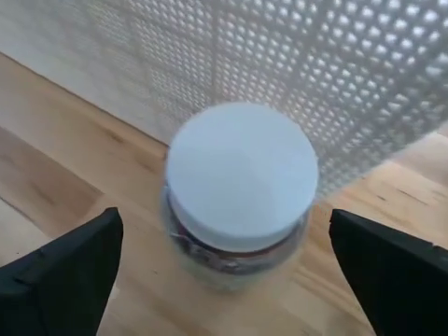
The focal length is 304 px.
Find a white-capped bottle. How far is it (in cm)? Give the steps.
Pixel: (242, 173)
Endpoints: (164, 184), (310, 204)
Size in pixels = √((310 - 164)² + (204 - 184)²) = 147 px
Real size ≈ 4.9 cm
Distance = focal length × real size / size in pixels = 304 × 4.9 / 147 = 10.1 cm
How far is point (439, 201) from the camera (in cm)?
21.4
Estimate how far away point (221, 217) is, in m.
0.10
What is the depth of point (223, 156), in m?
0.11
